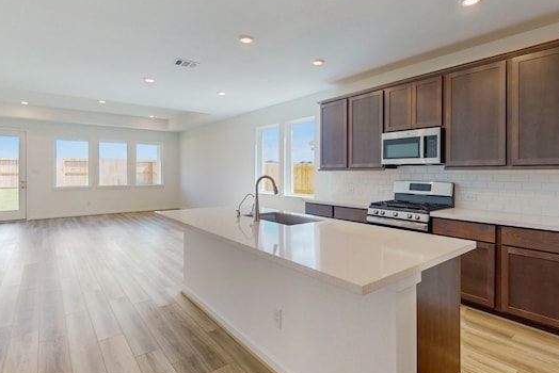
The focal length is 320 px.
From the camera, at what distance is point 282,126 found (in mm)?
5836

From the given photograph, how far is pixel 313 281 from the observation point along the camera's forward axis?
69.0 inches

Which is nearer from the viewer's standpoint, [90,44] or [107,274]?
[90,44]

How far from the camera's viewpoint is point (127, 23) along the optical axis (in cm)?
275

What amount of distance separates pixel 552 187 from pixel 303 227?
2.33 meters

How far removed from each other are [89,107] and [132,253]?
14.1ft

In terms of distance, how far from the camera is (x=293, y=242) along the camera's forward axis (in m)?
1.74

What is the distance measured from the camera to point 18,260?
14.8ft

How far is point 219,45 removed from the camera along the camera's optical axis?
10.6ft

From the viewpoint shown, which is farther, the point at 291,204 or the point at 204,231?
the point at 291,204

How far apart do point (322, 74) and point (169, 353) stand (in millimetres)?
3516

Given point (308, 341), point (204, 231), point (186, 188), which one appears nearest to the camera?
point (308, 341)

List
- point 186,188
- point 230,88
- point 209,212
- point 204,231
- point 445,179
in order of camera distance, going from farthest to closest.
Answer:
point 186,188 > point 230,88 > point 445,179 > point 209,212 > point 204,231

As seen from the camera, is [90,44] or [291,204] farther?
[291,204]

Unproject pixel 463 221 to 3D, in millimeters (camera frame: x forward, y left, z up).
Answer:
(2837, -1658, -311)

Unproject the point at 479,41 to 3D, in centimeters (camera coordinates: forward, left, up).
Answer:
(306, -196, 143)

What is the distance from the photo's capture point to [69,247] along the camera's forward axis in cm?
524

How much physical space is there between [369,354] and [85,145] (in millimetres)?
9388

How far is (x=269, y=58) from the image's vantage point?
3575mm

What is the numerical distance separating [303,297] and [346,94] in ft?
10.7

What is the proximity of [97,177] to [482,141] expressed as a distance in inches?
360

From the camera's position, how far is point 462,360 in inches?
83.6

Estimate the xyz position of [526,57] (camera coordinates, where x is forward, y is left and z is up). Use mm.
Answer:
(2585, -2053, 1078)
